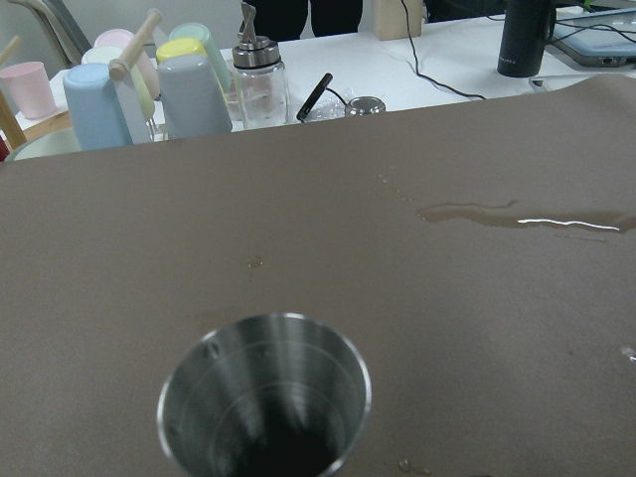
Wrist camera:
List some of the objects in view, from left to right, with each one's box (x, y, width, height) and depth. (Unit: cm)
1. pink plastic cup: [0, 62, 57, 57], 78.6 cm
2. yellow plastic cup: [156, 38, 52, 25], 53.7 cm
3. stainless steel cup: [157, 313, 214, 164], 14.5 cm
4. gray plastic cup: [158, 55, 75, 84], 49.3 cm
5. glass oil dispenser bottle: [233, 2, 56, 127], 49.8 cm
6. black tumbler: [497, 0, 57, 78], 73.9 cm
7. light blue electronic device: [553, 8, 83, 60], 81.6 cm

